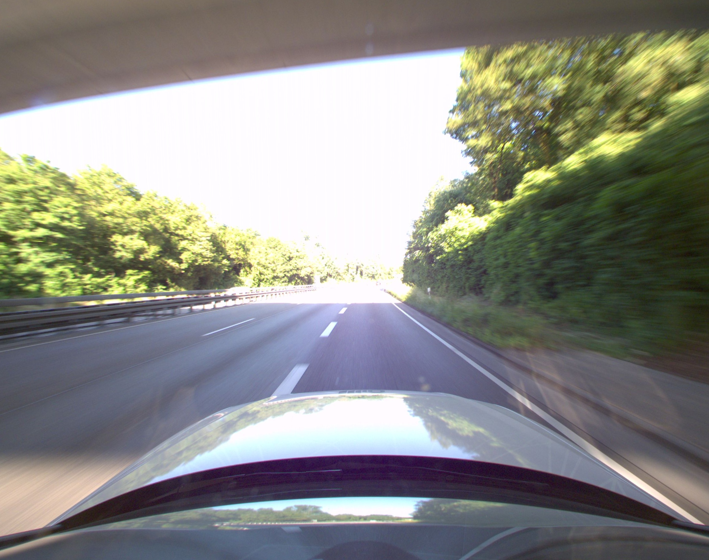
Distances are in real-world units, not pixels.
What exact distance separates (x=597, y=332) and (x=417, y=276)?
29842mm

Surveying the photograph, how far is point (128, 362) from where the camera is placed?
18.8 feet

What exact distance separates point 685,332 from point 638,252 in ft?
5.88

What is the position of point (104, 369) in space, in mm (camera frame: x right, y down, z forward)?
(-4538, 1608, 5256)

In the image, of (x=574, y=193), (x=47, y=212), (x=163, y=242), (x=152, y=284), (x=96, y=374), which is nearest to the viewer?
(x=96, y=374)

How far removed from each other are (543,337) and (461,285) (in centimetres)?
1335

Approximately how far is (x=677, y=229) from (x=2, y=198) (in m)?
39.9

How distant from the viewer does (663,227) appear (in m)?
5.64

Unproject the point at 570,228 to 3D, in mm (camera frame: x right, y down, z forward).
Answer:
(6651, -1546, 8775)

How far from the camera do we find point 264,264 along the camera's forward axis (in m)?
70.7

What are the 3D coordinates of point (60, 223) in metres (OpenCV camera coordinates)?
(-25.70, -4.88, 25.40)

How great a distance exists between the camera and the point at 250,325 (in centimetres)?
1043

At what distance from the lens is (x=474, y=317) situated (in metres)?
8.09

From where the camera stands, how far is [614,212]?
719cm

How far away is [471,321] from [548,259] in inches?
133

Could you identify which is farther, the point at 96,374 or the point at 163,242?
the point at 163,242

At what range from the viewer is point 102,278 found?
31596mm

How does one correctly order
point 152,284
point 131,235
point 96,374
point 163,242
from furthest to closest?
point 163,242 → point 152,284 → point 131,235 → point 96,374

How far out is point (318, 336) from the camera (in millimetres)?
8260

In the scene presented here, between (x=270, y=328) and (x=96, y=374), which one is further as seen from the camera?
(x=270, y=328)

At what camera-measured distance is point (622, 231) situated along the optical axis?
253 inches

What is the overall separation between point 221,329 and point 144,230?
3081 cm

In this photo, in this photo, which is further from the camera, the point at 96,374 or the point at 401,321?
the point at 401,321
